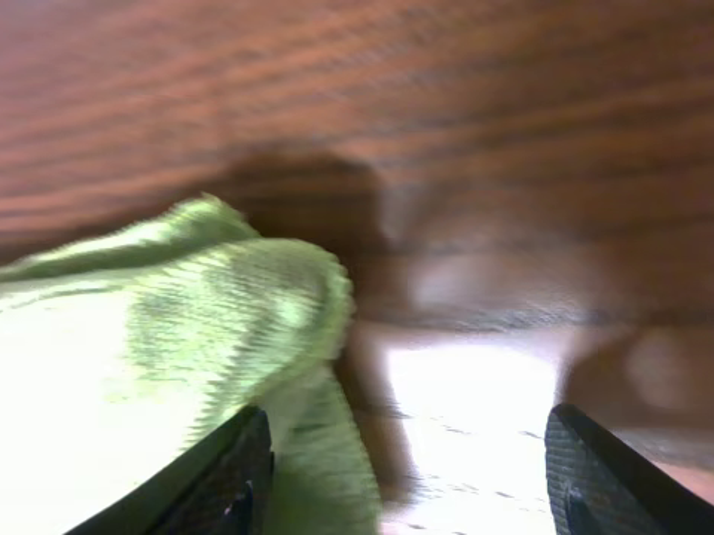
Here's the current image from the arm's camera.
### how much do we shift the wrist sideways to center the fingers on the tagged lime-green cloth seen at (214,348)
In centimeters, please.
Left by 3.4cm

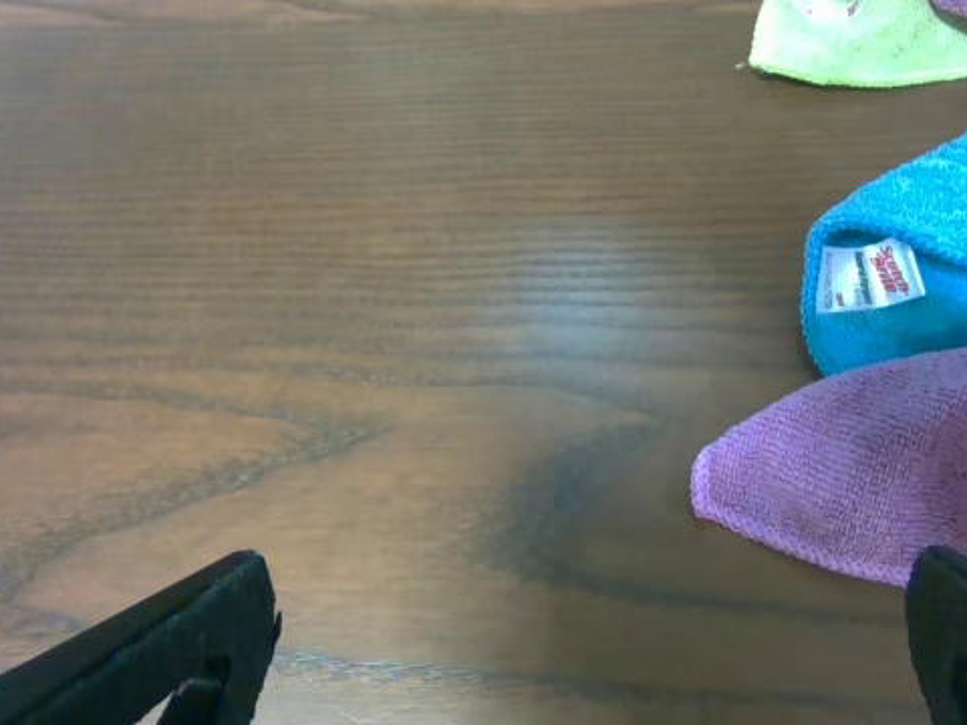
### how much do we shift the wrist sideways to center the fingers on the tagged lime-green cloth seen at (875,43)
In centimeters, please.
Right by 10.6cm

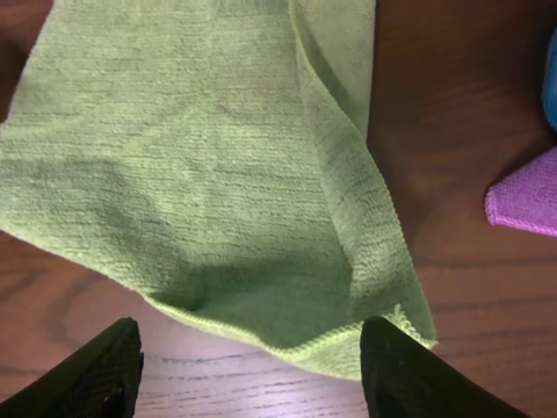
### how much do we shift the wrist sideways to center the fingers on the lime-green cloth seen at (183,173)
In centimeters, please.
Left by 4.0cm

